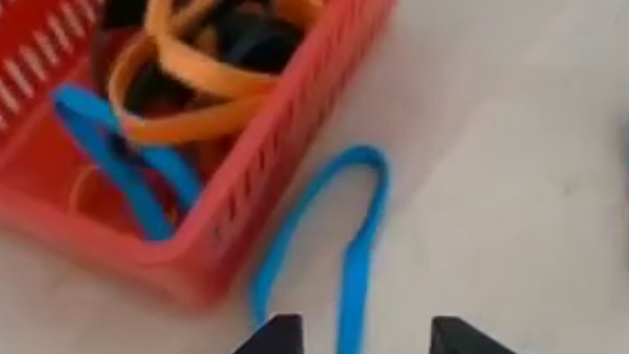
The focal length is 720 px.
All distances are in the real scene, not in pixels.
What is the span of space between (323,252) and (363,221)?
1.4 centimetres

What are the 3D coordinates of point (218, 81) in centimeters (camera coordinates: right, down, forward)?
(-2.4, -2.3, 17.9)

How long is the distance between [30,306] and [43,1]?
0.298 feet

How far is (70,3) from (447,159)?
0.414 feet

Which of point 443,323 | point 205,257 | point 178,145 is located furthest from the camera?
point 178,145

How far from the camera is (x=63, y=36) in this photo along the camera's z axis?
0.743ft

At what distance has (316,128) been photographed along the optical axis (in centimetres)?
21.5

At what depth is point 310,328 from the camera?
0.184 meters

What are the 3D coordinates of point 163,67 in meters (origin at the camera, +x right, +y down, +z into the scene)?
(-0.040, -0.028, 0.189)

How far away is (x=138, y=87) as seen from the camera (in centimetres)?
19.3

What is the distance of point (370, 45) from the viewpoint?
0.777 feet

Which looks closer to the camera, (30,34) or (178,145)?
(178,145)

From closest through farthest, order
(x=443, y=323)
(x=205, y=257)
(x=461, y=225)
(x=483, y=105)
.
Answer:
(x=443, y=323) → (x=205, y=257) → (x=461, y=225) → (x=483, y=105)

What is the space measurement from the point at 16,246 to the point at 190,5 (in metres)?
0.084

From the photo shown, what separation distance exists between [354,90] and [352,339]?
0.281 ft

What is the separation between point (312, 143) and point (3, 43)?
9.4 centimetres

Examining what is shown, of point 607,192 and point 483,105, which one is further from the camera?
point 483,105

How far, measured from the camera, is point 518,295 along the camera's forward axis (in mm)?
186

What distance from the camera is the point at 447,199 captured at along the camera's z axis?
0.205 meters

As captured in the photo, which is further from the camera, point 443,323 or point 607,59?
point 607,59

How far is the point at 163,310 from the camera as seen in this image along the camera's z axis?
18.9 cm

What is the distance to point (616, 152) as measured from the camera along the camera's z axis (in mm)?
211

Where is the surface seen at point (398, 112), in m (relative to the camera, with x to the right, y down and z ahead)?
(0.026, -0.019, 0.224)
